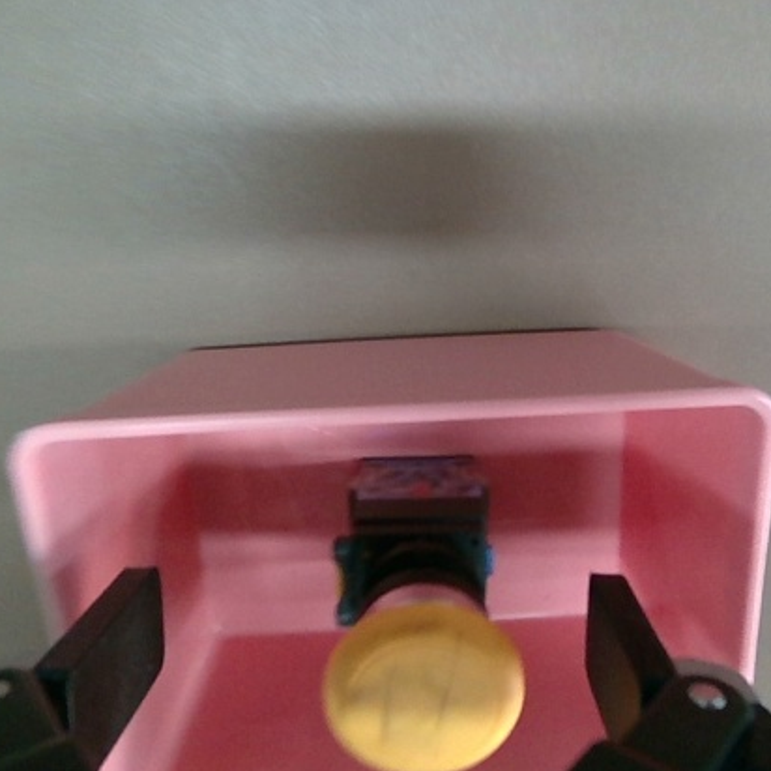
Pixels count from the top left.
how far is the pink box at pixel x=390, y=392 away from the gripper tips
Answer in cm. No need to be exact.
5
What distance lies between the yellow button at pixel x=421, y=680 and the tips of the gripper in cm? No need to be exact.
3
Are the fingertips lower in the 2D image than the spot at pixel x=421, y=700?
no
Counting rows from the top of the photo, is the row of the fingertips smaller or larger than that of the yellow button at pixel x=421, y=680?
smaller
